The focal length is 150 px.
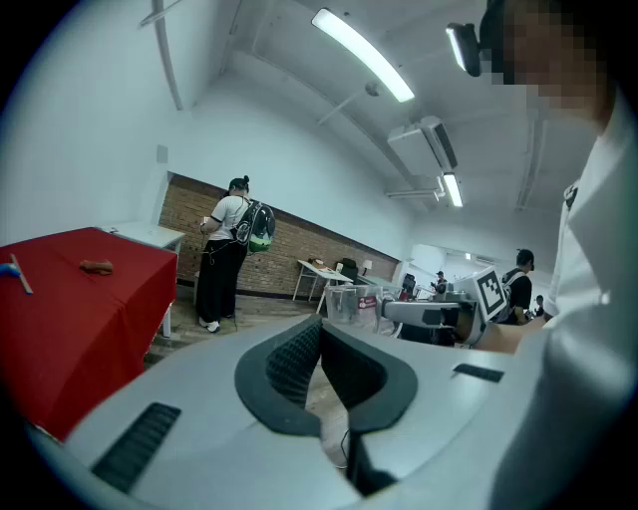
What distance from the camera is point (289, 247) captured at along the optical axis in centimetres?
236.1

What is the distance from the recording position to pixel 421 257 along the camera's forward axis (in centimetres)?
402.3

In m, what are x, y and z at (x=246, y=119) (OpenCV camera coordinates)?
(-0.998, -1.794, 1.533)

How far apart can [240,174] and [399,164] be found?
281.0 centimetres

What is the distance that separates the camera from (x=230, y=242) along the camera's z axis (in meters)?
1.171

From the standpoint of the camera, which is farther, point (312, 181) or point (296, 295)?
point (296, 295)

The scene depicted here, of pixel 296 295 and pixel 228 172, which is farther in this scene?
pixel 296 295

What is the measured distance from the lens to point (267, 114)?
1657mm

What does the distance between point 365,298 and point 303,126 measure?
108.39 inches

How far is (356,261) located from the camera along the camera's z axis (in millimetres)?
3235

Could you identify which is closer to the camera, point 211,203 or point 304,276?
point 211,203

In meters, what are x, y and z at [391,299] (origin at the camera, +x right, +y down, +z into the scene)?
(0.106, 0.073, 0.204)

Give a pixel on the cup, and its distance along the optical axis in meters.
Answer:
(342, 302), 0.201 meters

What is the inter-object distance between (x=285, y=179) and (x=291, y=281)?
5.347ft

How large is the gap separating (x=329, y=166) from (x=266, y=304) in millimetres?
2482

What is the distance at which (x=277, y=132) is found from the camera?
1816 mm

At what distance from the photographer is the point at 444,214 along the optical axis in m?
3.143

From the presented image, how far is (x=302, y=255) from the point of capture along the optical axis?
251.6 centimetres
